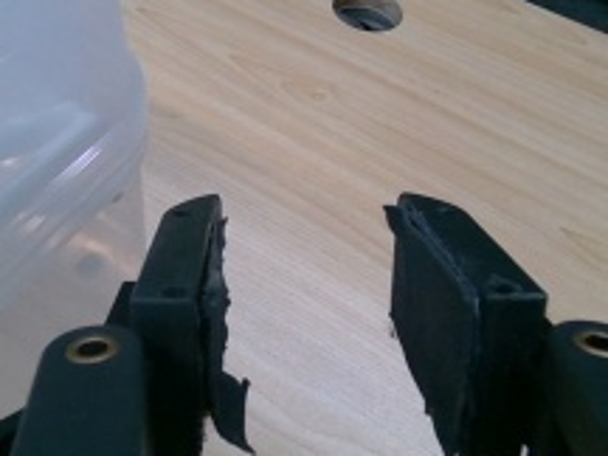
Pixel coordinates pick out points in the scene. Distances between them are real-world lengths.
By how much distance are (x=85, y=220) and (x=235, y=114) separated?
0.577 ft

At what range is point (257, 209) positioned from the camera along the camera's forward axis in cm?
31.8

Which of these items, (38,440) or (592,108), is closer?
(38,440)

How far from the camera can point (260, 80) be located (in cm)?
37.2

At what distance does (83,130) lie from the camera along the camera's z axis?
0.180 meters

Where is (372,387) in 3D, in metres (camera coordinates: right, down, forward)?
(0.029, 0.069, 0.273)

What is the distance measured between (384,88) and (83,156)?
9.49 inches

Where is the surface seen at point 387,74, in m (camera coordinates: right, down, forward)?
(0.052, -0.098, 0.391)

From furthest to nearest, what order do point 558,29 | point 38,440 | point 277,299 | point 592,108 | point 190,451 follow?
point 558,29 → point 592,108 → point 277,299 → point 190,451 → point 38,440

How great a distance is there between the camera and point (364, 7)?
1.455 ft

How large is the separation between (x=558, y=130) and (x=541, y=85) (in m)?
0.039

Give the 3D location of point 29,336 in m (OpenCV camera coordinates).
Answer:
(-0.120, 0.047, 0.261)

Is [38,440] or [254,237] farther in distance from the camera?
[254,237]

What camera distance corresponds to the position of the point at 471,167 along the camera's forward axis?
0.357m

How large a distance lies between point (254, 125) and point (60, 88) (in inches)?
7.40

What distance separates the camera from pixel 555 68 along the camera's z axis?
1.371ft

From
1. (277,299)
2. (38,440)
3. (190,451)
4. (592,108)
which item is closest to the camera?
(38,440)

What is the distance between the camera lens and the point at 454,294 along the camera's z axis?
0.254 feet

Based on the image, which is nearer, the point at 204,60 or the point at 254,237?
the point at 254,237

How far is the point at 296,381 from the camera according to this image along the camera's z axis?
0.270m

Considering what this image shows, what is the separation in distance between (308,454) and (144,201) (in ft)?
0.474

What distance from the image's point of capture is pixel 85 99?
0.585ft

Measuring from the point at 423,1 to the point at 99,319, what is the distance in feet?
1.048
